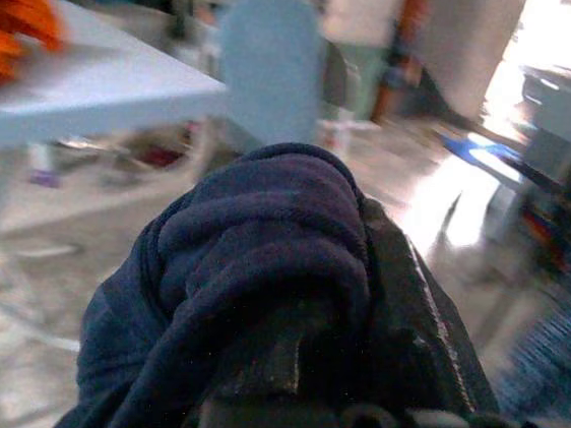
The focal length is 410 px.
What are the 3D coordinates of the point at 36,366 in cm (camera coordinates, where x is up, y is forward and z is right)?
(-34.7, 96.3, -56.8)

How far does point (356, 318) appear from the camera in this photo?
6.3 centimetres

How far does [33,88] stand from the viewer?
50.6 centimetres

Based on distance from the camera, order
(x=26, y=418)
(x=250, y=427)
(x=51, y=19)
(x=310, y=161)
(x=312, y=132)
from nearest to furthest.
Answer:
(x=250, y=427)
(x=310, y=161)
(x=51, y=19)
(x=26, y=418)
(x=312, y=132)

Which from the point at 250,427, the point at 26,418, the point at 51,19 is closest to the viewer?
the point at 250,427

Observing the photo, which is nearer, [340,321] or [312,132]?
[340,321]

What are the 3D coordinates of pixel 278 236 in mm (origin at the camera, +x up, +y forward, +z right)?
(-4, 67, -1)

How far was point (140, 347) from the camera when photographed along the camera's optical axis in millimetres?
98

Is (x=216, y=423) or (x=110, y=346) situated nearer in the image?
(x=216, y=423)

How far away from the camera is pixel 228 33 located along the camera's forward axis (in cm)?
105.5

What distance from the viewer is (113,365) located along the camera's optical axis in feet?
0.332

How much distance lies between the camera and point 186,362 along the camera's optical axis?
0.065 m

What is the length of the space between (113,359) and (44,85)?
0.527 metres

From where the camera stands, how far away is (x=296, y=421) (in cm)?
6.1

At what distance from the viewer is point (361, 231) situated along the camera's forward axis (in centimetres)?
7.3

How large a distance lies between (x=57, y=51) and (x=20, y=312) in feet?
2.495

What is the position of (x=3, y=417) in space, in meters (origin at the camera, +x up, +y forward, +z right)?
(-0.413, 0.866, -0.573)

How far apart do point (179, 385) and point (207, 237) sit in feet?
0.086

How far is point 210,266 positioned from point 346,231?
2.4 centimetres

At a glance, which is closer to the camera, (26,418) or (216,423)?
(216,423)

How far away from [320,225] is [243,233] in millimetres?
13

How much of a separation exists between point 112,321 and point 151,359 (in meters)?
0.040

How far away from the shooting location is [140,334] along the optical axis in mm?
98
